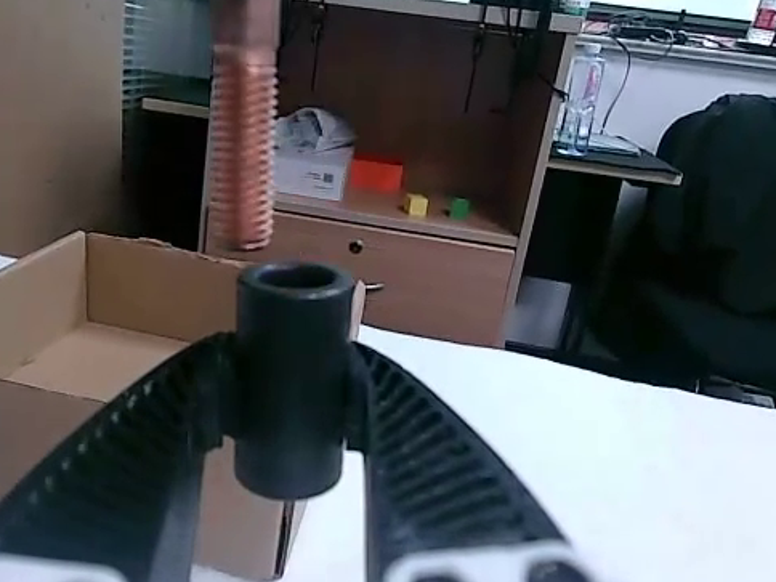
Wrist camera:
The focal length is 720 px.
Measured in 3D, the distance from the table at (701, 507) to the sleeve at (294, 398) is 271 millimeters.
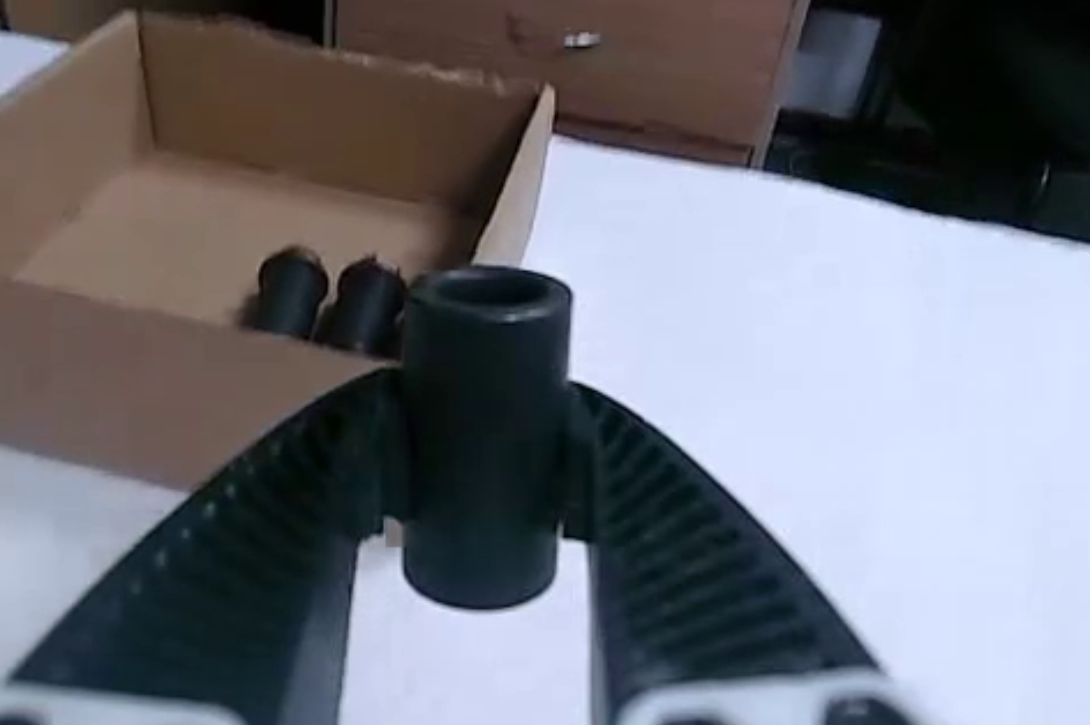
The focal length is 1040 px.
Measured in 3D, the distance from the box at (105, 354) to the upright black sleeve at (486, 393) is 153 millimeters.
